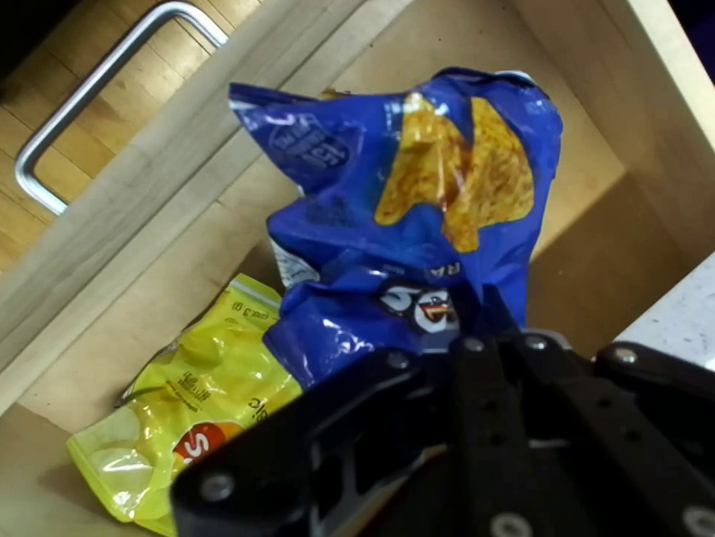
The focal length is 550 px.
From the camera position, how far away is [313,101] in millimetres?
131

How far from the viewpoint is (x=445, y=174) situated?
130mm

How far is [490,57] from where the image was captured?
27.8 centimetres

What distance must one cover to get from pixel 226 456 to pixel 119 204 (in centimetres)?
11.5

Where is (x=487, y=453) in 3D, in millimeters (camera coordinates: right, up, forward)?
(20, -29, 86)

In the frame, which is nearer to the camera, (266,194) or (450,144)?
(450,144)

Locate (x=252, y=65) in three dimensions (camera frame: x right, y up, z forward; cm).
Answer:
(-3.4, 6.5, 17.7)

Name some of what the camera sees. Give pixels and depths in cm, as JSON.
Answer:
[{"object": "blue bag", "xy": [356, 201], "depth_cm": 13.6}, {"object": "yellow bag", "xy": [213, 388], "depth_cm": 28.4}]

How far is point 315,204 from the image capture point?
0.463 ft

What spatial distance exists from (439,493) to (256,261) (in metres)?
0.230

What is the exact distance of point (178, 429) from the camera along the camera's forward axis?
28.8cm

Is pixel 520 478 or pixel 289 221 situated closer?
pixel 520 478

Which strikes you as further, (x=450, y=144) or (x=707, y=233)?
(x=707, y=233)

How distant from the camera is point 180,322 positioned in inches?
12.25

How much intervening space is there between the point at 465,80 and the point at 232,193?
0.567 ft

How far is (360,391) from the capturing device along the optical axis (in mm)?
110

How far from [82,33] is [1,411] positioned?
32.21 inches

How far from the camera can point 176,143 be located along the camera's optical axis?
0.178 metres
